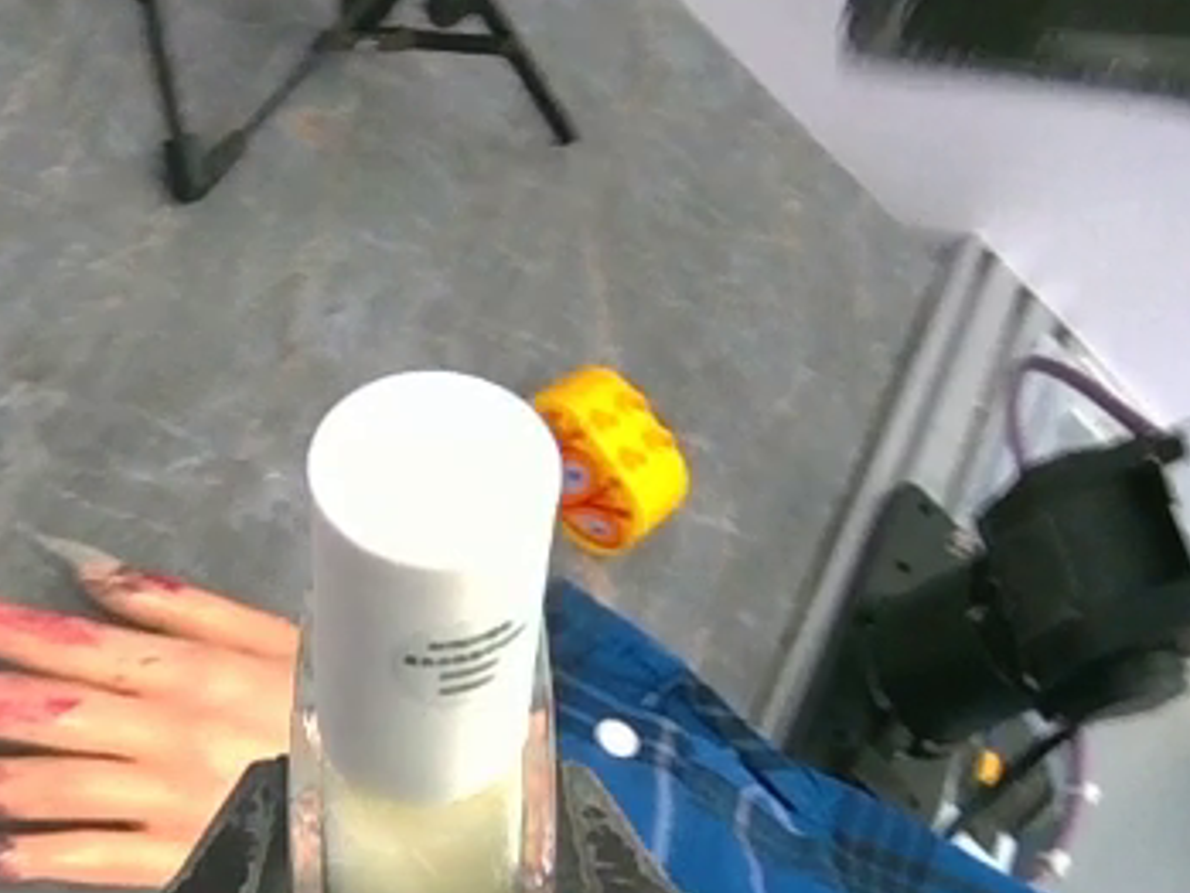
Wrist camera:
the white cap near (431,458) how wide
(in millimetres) 14
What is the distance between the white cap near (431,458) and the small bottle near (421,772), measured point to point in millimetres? 26
